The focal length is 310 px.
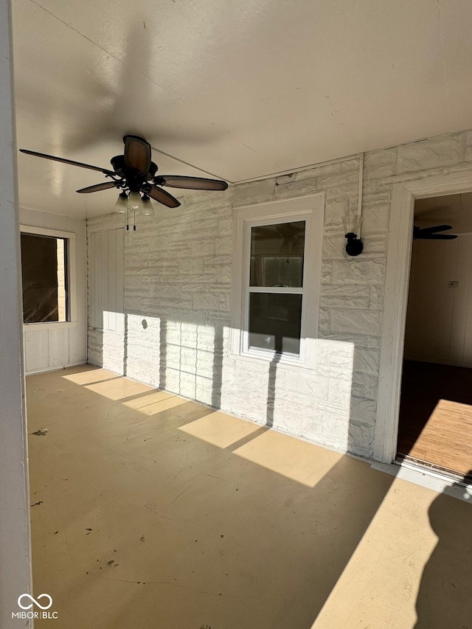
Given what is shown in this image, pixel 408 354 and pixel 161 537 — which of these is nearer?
pixel 161 537

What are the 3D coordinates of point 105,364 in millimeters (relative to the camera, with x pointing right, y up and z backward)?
(-2188, -838, -5207)

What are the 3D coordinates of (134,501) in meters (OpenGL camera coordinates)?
(-0.67, -1.23, -2.05)

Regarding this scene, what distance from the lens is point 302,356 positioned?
2977 millimetres

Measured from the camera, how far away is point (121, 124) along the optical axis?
2143 mm

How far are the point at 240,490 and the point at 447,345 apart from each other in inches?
213

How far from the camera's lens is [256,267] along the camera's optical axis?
10.9 feet

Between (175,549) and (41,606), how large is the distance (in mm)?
612

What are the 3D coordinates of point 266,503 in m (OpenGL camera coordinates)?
(0.20, -1.26, -2.07)

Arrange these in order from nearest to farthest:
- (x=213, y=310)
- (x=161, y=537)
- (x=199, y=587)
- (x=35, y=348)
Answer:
1. (x=199, y=587)
2. (x=161, y=537)
3. (x=213, y=310)
4. (x=35, y=348)

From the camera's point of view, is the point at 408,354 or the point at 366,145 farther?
the point at 408,354

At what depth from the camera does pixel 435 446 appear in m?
2.75

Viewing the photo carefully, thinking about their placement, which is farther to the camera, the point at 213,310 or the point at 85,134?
the point at 213,310

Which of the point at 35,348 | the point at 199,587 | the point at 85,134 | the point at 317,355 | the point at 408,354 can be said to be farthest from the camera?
the point at 408,354

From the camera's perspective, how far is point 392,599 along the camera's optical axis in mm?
1426

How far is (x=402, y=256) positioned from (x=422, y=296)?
14.4 feet

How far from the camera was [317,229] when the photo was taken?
111 inches

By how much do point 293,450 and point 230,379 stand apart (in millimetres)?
1058

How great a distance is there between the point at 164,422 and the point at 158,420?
9 cm

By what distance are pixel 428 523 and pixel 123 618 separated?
1.76m

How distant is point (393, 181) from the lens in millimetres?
2414

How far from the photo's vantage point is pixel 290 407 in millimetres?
3039

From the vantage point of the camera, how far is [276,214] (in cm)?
310
